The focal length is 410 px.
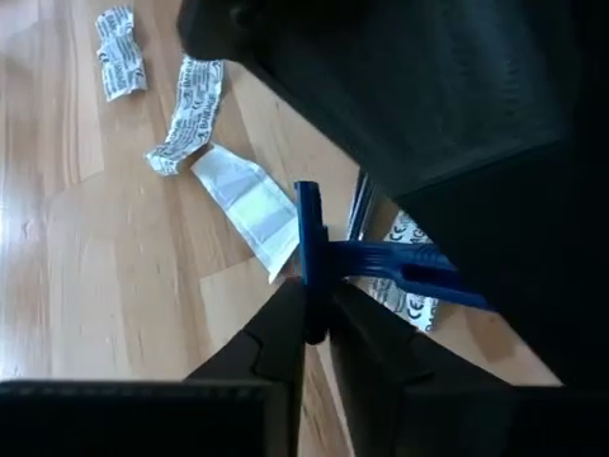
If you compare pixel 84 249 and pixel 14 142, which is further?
pixel 14 142

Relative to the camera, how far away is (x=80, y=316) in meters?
0.201

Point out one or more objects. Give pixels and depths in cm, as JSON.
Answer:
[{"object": "printed sachet", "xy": [190, 112], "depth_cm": 22.7}, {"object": "thin dark-blue stick", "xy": [315, 259], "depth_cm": 10.1}]

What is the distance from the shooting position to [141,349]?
186 mm

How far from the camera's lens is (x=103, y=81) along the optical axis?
0.258m

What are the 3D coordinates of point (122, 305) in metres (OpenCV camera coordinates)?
(-0.090, 0.038, 0.197)

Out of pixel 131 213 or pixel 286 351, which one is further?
pixel 131 213

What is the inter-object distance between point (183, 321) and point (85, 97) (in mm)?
173

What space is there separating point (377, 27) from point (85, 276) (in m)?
0.208

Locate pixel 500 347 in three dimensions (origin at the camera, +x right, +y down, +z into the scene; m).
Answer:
(0.069, 0.042, 0.148)

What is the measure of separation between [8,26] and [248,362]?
391 millimetres

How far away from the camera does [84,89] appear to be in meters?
0.263

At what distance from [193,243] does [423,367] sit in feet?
0.504

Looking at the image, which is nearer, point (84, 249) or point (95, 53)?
point (84, 249)

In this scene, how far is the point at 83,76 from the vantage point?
0.879 feet

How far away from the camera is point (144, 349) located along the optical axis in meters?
0.185

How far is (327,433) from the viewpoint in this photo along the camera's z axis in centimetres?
15.3

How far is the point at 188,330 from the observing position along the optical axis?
18.3 centimetres
